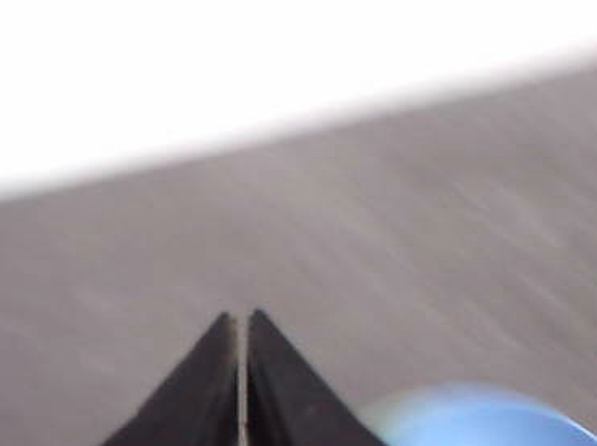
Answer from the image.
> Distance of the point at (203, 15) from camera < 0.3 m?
nope
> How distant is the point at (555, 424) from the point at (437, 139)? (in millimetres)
462 mm
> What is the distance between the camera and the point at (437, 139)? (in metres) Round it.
0.86 m
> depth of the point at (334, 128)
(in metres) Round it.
0.87 m
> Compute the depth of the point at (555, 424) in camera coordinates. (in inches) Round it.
18 in
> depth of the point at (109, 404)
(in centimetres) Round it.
52 cm
